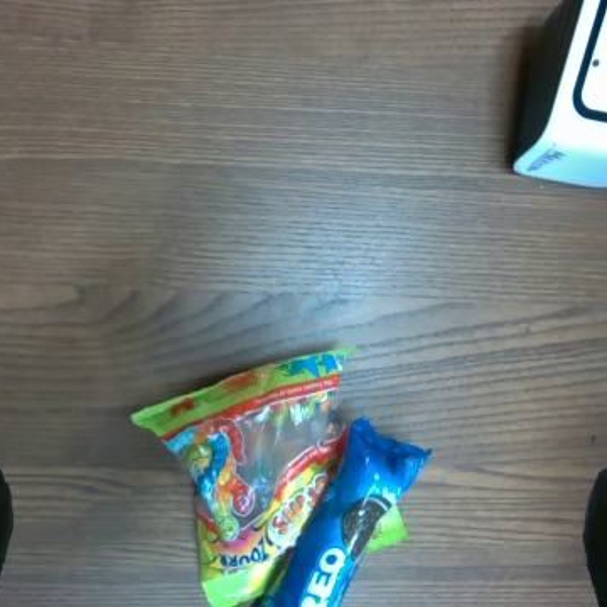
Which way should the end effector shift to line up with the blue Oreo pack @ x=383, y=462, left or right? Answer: right
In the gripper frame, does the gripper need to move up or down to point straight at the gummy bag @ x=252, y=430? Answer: down
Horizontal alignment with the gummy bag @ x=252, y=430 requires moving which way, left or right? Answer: left
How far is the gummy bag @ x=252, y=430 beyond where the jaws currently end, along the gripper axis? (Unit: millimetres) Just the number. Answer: 191
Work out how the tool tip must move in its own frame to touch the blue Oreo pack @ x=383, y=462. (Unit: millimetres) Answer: right 58, down 166, forward 193
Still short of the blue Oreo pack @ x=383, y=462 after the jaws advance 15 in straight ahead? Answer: No.
